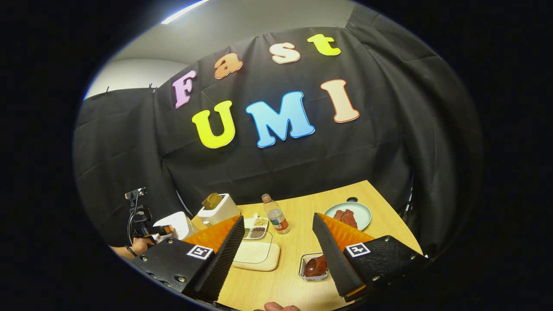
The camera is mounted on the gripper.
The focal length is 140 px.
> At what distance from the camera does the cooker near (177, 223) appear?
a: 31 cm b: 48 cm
b
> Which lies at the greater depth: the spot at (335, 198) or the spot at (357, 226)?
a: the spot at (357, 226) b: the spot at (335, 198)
b
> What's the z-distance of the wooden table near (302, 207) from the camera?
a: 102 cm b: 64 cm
b
